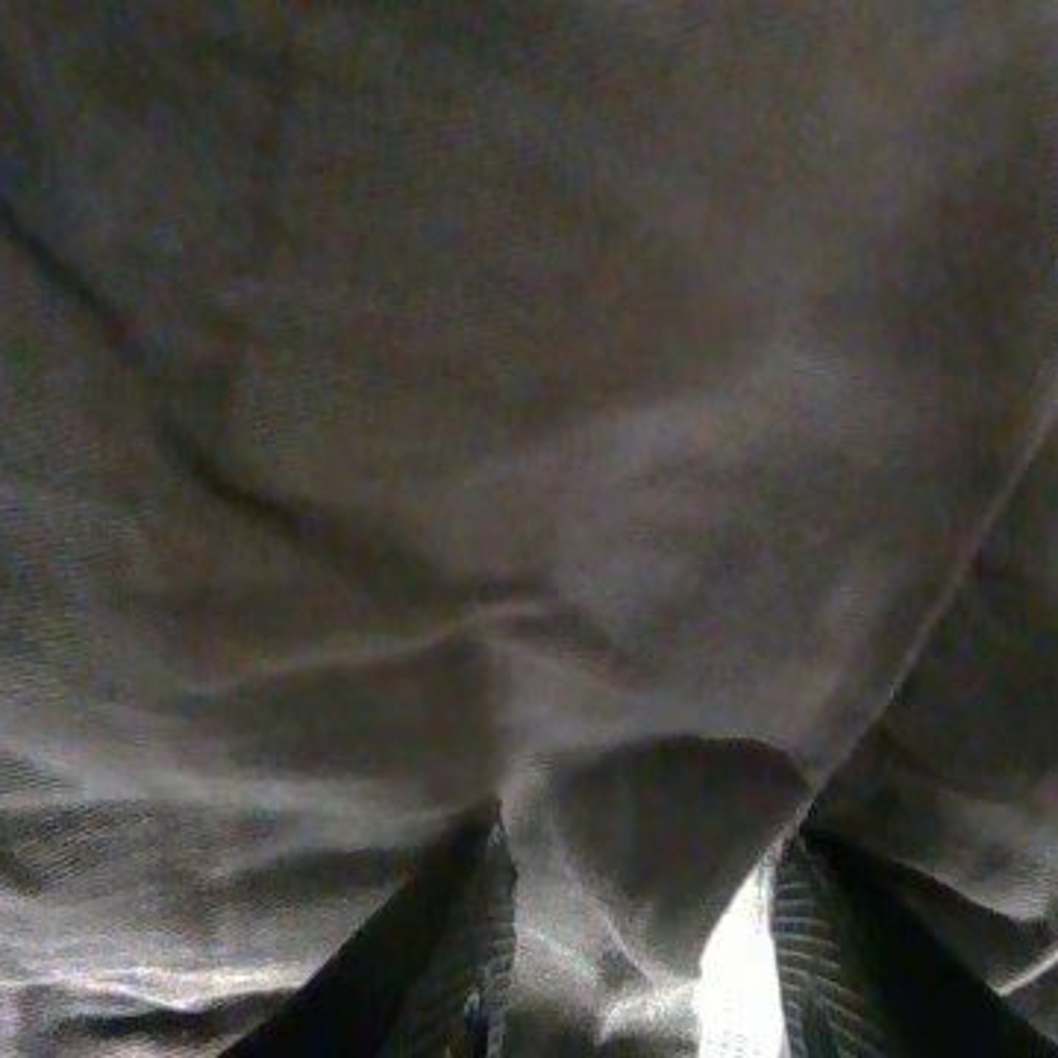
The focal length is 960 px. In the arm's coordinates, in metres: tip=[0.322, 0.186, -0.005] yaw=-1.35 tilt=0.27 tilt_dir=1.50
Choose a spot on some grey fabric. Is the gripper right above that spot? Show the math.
Grey fabric: pixel (662, 421)
Where the gripper would land: (654, 844)
Offset right in the image ≈ 0.001 m
Offset up in the image ≈ 0.046 m
Image right, in the arm's axes = (cos(yaw), sin(yaw)) = (cos(-1.35), sin(-1.35)) = (0.219, -0.976)
Image up, in the arm's axes = (-sin(yaw), cos(yaw)) = (0.976, 0.219)
Move = offset right × image right + offset up × image up = 0.001 × (0.219, -0.976) + 0.046 × (0.976, 0.219) = (0.045, 0.009) m
Goal = tip + move = (0.322, 0.186) + (0.045, 0.009) = (0.367, 0.195) m
Length of the move = √(0.045² + 0.009²) = 0.046 m
Lined up (within 0.02 m)? 0.046 ≥ 0.02, so no
